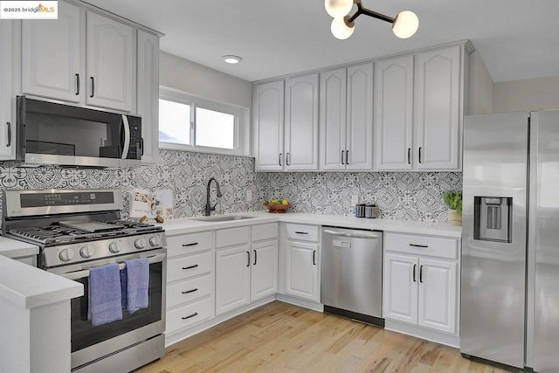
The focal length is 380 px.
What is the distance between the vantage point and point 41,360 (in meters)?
1.06

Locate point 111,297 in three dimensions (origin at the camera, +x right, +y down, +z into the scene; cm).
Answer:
(-97, 64, 220)

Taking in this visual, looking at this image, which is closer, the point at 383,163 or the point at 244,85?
the point at 383,163

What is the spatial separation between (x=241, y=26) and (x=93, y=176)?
1.57 m

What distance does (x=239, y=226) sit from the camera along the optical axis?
3.36 metres

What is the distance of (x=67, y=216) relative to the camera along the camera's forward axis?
2.60 metres

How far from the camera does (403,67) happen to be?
335cm

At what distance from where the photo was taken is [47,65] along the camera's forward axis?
7.61ft

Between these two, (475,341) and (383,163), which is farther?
(383,163)

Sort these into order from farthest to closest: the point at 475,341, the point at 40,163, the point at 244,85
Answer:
the point at 244,85, the point at 475,341, the point at 40,163

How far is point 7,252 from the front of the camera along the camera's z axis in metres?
1.87

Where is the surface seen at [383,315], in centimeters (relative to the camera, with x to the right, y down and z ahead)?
(87, 108, 319)

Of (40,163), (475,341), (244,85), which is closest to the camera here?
(40,163)

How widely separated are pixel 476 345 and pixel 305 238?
162 cm

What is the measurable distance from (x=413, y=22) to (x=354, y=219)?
7.20 feet

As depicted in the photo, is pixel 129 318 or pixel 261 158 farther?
pixel 261 158

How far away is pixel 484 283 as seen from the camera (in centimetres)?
267

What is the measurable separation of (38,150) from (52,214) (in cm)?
52

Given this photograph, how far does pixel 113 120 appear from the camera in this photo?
260 cm

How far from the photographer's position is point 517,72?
3939 millimetres

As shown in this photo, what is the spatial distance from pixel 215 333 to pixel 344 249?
4.26 ft

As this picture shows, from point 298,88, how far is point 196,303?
93.4 inches

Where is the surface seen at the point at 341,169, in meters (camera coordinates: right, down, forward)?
(0.60, -0.16, 3.73)
